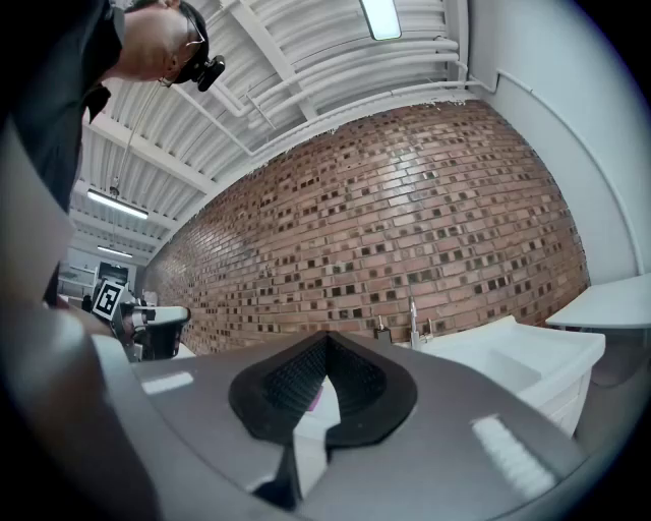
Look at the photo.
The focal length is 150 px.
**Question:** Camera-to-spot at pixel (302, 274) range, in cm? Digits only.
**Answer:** 91.9

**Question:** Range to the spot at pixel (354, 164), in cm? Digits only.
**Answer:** 95.6

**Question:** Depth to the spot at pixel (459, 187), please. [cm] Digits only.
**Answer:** 66.3

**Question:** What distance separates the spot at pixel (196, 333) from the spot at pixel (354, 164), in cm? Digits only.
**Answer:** 224.3

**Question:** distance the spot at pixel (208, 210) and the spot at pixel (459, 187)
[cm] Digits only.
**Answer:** 262.3

